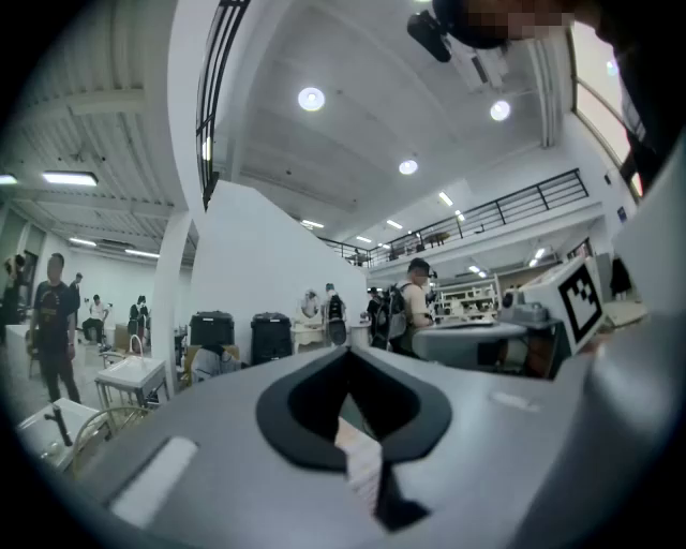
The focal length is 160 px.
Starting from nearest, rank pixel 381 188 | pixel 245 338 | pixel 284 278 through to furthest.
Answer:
pixel 245 338 → pixel 284 278 → pixel 381 188

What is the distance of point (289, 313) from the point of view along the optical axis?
119.14 inches

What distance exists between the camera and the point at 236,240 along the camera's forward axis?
266.9cm

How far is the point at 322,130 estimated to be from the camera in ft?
13.134

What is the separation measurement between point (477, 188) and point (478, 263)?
10.859 feet

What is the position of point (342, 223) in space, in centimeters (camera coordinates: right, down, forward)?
(-8.2, -244.1, 890.2)

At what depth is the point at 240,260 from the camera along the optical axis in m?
2.649

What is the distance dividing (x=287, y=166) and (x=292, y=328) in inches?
220.36

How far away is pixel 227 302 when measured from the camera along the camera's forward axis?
235.1 cm

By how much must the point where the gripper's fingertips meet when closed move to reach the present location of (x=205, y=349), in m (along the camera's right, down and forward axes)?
(-1.342, 0.741, 1.057)

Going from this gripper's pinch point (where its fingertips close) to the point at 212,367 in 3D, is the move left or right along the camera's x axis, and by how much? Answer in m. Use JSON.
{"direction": "left", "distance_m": 1.266}

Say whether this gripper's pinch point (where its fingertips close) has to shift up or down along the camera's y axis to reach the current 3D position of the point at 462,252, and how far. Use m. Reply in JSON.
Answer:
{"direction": "up", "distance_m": 0.459}

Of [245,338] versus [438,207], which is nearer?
[245,338]

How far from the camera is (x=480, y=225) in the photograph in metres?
4.379

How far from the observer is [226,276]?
243.9cm

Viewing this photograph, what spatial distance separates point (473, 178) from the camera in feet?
16.211

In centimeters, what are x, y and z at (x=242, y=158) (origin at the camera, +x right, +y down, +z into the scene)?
(-365.0, -392.7, 460.2)

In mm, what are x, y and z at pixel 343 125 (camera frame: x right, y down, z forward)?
(-11, -4172, 3875)

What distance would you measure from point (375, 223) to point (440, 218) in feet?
11.913

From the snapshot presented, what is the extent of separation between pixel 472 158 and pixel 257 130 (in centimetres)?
720.9

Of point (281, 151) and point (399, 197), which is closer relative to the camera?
point (281, 151)

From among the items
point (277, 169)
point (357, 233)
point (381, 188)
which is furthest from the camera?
point (357, 233)

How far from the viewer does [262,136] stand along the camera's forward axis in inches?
156.34

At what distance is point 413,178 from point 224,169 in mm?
7030

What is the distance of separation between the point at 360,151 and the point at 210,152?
443.1 cm

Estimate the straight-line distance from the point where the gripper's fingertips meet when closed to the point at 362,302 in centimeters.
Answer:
437.3
